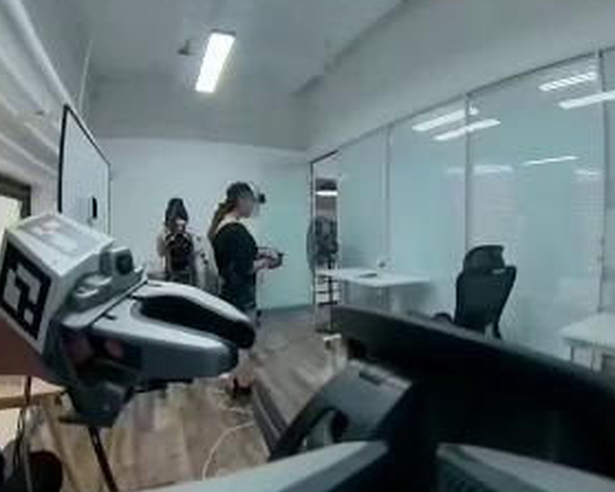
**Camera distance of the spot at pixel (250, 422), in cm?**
209.1

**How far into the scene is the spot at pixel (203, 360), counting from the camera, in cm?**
21.1

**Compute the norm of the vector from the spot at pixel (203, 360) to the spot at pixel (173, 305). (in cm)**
8.9

